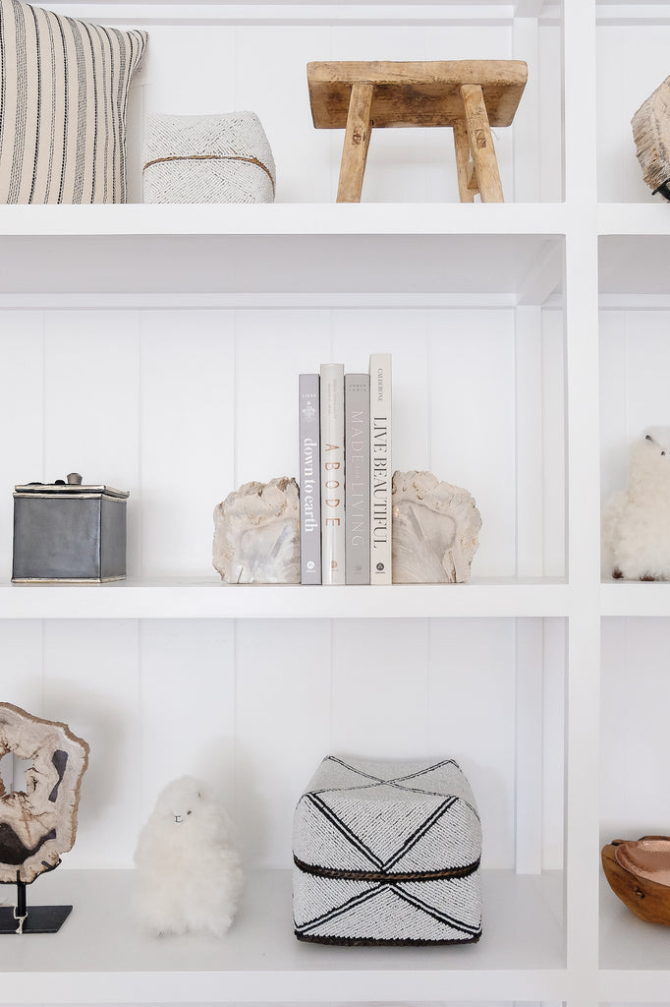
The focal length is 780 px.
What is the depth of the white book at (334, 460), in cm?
94.3
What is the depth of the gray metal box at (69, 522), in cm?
99.2
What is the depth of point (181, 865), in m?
1.00
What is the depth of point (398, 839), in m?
0.95
